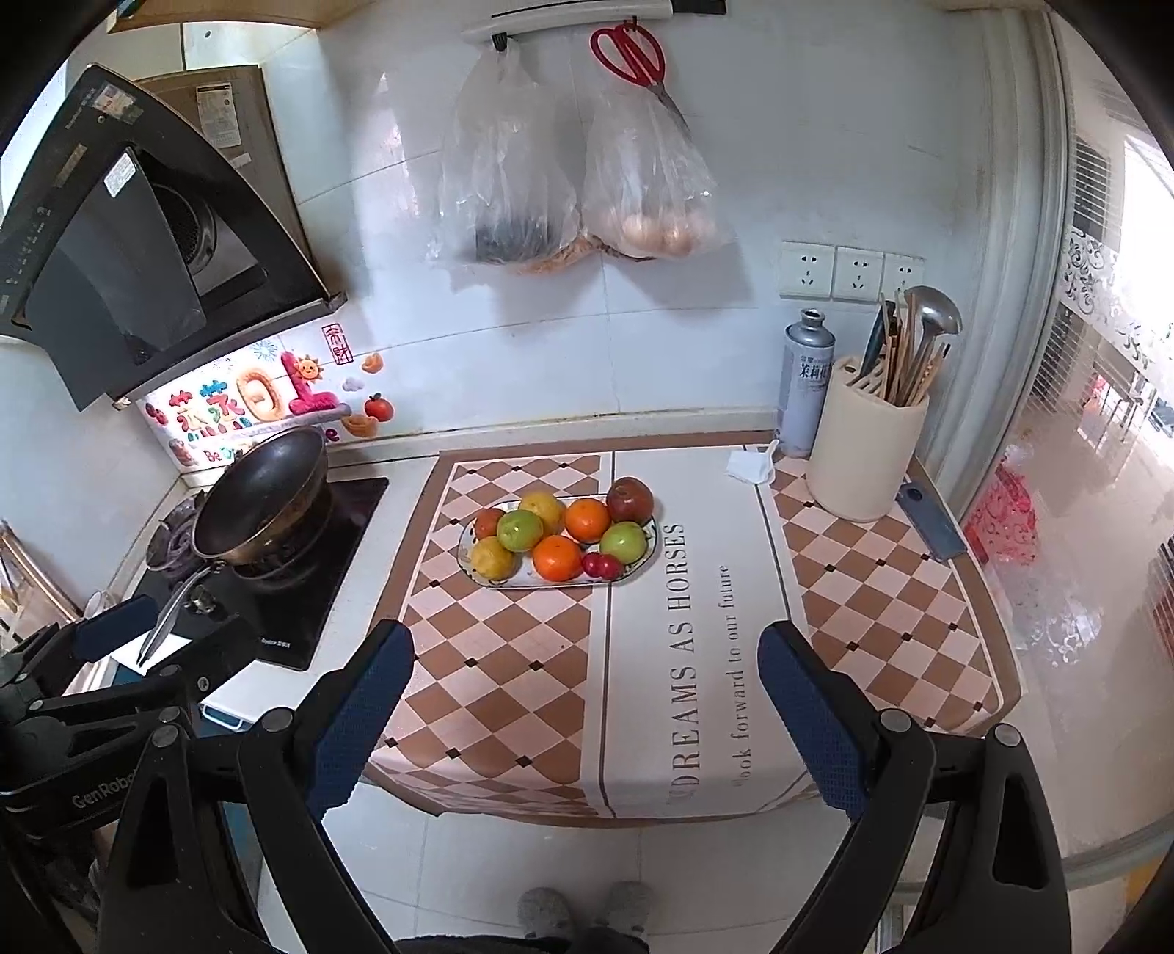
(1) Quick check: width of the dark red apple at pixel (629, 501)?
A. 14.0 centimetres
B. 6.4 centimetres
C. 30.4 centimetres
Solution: B.
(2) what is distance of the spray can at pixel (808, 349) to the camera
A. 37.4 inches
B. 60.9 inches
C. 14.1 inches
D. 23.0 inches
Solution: D.
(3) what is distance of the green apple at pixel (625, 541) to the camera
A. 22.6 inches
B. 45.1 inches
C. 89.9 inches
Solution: A.
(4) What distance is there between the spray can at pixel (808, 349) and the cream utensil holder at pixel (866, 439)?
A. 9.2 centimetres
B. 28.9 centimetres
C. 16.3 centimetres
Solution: C.
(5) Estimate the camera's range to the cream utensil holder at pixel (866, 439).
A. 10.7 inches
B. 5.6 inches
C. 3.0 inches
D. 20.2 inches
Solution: D.
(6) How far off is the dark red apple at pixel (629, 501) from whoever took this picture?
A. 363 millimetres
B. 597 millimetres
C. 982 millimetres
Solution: B.
